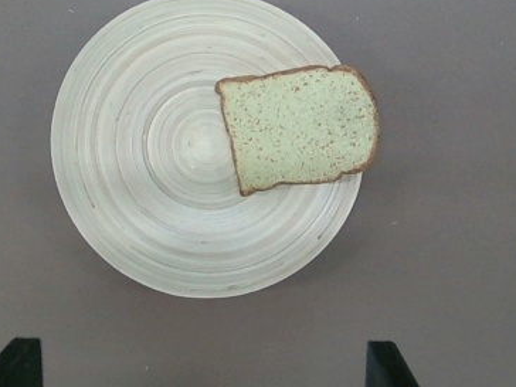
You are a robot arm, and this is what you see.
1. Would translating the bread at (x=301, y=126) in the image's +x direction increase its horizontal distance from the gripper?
yes
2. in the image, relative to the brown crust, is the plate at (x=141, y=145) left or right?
left
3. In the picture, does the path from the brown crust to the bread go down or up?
down
